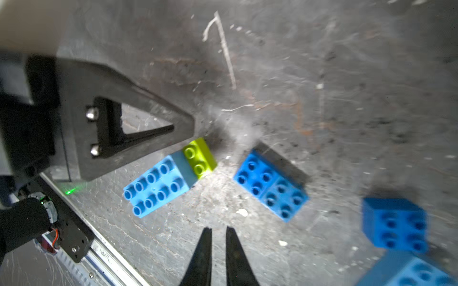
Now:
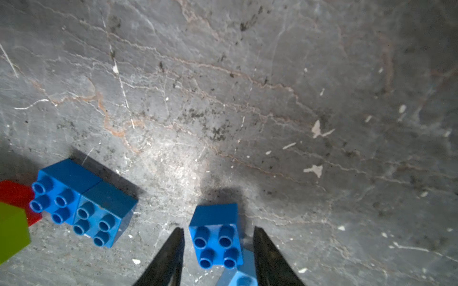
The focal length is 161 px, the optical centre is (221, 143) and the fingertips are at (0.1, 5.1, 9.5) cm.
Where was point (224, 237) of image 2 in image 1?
[420, 221]
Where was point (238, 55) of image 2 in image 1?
[438, 79]
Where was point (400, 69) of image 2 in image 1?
out of view
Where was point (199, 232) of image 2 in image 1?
[387, 215]
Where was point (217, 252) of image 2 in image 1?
[401, 235]
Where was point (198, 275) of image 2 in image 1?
[344, 264]
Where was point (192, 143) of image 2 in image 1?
[374, 144]
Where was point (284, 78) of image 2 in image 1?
out of view
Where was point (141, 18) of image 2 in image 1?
[355, 53]
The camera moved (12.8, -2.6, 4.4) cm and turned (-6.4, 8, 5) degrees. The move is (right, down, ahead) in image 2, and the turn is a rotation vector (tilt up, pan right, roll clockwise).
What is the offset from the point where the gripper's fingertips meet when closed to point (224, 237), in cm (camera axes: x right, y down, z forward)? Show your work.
Same point in image 1: (420, 221)
Lens distortion: small
Without the rotation = (420, 221) rotated by (6.4, -8, -5) degrees = (370, 177)
Disparity in x = 370 - 224 = 146 px
Pixels from centre = 370 - 221 = 149 px
Depth = (focal length * move right - pixels from centre * move ahead) / disparity = (161 * 12.8 - 149 * 4.4) / 146 = (2060.8 - 655.6) / 146 = 1405.2 / 146 = 9.6 cm
Right of the camera: about 0.2 cm
Down from the camera: about 5.3 cm
Offset = (right, down, depth) - fingertips = (0.2, 5.3, 9.6) - (0.1, 5.1, 9.5) = (0.1, 0.2, 0.1) cm
Between the fingers? yes
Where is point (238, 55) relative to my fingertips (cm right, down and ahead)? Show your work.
Same point in image 1: (438, 79)
Lens distortion: small
Without the rotation = (438, 79) rotated by (6.4, -8, -5) degrees = (387, 53)
Disparity in x = 387 - 238 = 149 px
Pixels from centre = 387 - 221 = 166 px
Depth = (focal length * move right - pixels from centre * move ahead) / disparity = (161 * 12.8 - 166 * 4.4) / 149 = (2060.8 - 730.4) / 149 = 1330.4 / 149 = 8.9 cm
Right of the camera: about 1.0 cm
Down from the camera: about -4.6 cm
Offset = (right, down, depth) - fingertips = (1.0, -4.6, 8.9) - (0.1, 5.1, 9.5) = (0.9, -9.7, -0.6) cm
Between the fingers? no
